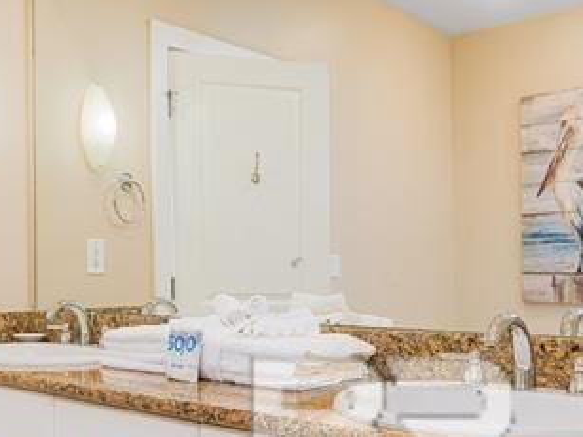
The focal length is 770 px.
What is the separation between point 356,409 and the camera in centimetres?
112

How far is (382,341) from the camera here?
5.50 ft

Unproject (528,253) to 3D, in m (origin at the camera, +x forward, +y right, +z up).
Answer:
(1.48, 0.45, -0.07)

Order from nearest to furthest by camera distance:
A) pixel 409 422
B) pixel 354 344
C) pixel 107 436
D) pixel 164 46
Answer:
pixel 409 422, pixel 107 436, pixel 354 344, pixel 164 46

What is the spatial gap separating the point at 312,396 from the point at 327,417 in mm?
213

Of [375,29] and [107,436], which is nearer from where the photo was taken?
[107,436]

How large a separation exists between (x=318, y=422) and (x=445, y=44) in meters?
0.89

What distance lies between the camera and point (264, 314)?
5.76 feet

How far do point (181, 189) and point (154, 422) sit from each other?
0.98 metres

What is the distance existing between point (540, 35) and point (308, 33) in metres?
0.58

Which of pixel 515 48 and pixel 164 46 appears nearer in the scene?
pixel 515 48

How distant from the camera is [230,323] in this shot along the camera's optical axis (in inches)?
66.1

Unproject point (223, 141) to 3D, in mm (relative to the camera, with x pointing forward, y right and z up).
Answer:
(2060, -182, 199)

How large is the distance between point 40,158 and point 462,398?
162cm

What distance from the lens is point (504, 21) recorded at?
1530 mm

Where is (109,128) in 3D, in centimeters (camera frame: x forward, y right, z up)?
(237, -56, 27)

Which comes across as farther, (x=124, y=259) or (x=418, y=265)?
(x=124, y=259)

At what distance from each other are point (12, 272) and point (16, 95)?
1.80ft

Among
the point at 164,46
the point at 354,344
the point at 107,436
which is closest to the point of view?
the point at 107,436

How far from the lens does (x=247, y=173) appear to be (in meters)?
1.99

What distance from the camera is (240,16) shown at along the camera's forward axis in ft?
6.67

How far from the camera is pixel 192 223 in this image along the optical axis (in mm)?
2109

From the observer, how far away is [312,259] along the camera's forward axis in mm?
1826
